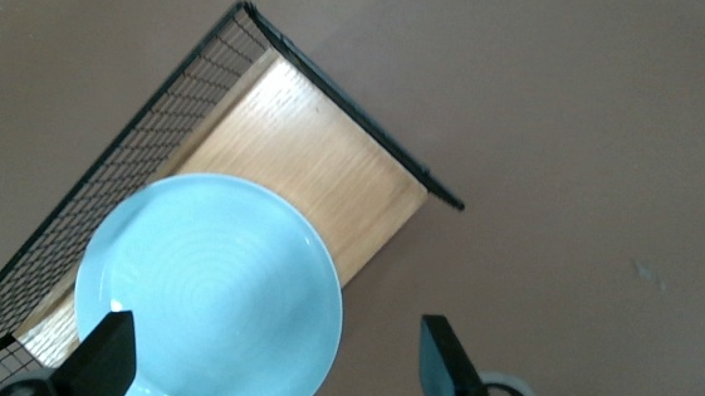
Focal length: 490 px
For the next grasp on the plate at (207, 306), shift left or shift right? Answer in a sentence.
To line up with the plate at (207, 306), the gripper must shift left.
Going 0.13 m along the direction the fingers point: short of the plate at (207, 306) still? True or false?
True
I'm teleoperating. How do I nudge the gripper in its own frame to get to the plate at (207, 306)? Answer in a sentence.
It's 0.062 m left, 0.069 m down and 0.168 m forward in the gripper's frame.
